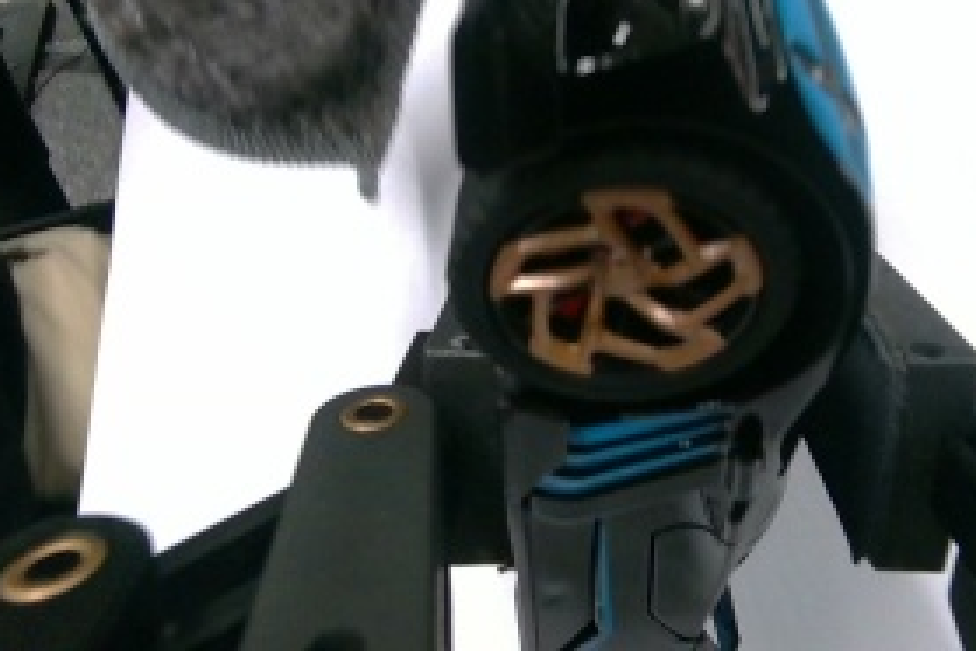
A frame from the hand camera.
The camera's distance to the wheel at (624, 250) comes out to 2.5 in.
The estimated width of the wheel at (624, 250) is 1.2 in.
